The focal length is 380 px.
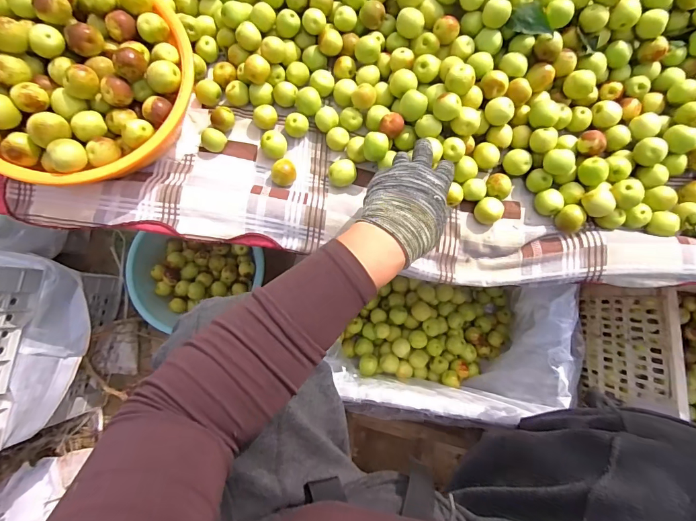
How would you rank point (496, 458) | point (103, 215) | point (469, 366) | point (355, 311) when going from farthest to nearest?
point (469, 366) → point (496, 458) → point (103, 215) → point (355, 311)

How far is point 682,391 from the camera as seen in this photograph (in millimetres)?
552

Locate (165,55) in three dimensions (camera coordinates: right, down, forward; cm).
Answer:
(-21.7, -24.5, 44.1)

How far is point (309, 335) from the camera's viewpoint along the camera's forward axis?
1.057ft

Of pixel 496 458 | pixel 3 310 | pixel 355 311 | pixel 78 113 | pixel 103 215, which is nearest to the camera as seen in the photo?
pixel 355 311

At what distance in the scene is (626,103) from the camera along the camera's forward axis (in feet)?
1.629

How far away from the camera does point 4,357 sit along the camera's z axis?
0.609 m

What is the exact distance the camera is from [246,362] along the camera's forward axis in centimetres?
29.8

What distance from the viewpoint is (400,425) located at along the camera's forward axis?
0.802 m

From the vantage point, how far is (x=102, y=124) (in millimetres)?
435

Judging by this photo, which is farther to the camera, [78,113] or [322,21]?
[322,21]

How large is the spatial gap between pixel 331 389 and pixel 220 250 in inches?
18.17

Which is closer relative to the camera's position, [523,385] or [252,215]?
[252,215]

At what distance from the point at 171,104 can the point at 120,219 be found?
6.13 inches

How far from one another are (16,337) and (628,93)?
979mm

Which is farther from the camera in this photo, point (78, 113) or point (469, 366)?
point (469, 366)

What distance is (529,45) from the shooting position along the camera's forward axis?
1.544 ft

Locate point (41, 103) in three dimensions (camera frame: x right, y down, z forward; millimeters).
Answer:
(-333, -172, 407)

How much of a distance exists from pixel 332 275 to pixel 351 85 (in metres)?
0.300

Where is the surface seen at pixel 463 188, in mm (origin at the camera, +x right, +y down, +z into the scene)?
(151, -95, 491)

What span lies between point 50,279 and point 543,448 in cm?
78.8

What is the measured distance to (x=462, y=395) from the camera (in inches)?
25.68

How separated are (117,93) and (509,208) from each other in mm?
493
